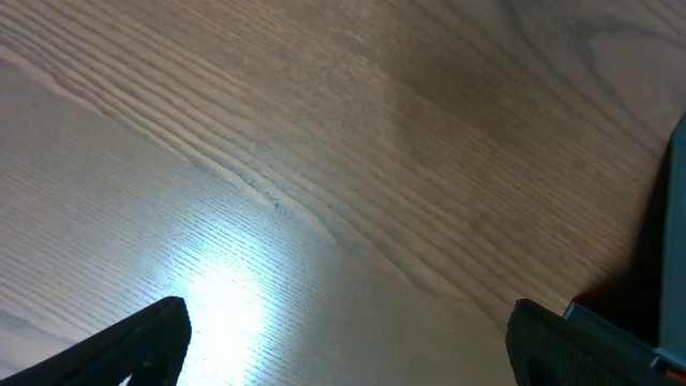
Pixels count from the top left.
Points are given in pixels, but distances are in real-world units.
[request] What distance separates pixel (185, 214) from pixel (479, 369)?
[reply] About 29.1 cm.
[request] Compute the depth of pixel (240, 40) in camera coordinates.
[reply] About 28.0 cm.
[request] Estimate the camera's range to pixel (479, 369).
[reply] About 31.0 cm.
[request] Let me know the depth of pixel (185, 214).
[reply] About 29.2 cm.
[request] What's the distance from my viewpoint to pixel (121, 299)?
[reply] About 29.8 cm.
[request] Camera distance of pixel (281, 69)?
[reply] About 28.2 cm.
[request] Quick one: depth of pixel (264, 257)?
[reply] About 29.7 cm.
